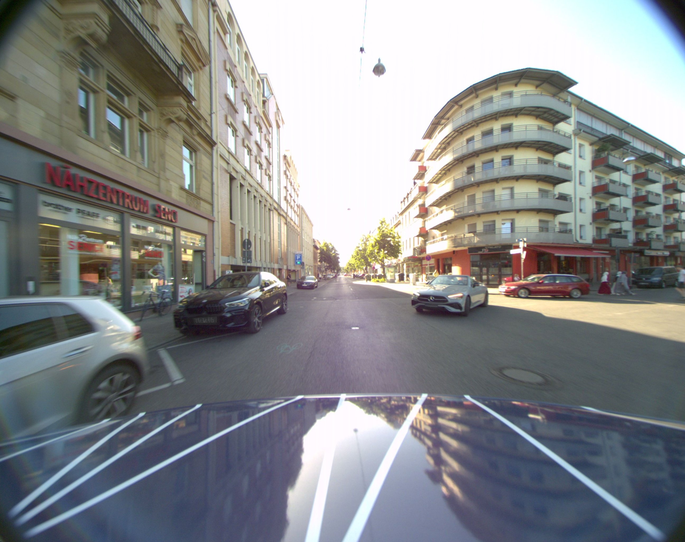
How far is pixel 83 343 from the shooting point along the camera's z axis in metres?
2.41

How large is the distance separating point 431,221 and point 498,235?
8.34 metres

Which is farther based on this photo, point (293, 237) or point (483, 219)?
point (293, 237)

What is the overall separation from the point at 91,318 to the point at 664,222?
57937 millimetres

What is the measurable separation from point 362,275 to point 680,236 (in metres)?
55.4

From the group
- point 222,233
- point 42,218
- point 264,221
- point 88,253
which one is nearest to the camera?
point 42,218

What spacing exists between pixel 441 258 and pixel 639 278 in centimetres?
1684

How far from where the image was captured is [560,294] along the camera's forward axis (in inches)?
537

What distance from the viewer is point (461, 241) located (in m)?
22.5

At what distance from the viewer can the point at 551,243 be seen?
69.9 ft

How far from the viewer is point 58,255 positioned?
6.28 meters

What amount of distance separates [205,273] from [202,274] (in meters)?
1.03

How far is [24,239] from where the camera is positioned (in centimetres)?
526

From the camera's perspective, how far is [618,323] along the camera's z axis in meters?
7.33

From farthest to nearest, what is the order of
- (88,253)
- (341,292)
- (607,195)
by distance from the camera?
(607,195)
(341,292)
(88,253)

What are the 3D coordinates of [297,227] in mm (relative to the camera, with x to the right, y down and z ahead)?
(-7409, -7322, 38085)

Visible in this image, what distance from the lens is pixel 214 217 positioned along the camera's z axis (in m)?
13.2

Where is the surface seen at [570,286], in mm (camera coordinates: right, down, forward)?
(12868, 722, 13650)

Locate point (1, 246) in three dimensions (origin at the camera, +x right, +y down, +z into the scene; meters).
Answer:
(-7.05, -0.57, 4.96)

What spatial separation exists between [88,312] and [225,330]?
3119 mm

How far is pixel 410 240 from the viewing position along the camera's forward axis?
42478 mm

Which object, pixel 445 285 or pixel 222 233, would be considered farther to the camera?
pixel 222 233

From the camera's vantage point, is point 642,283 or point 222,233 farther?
point 642,283
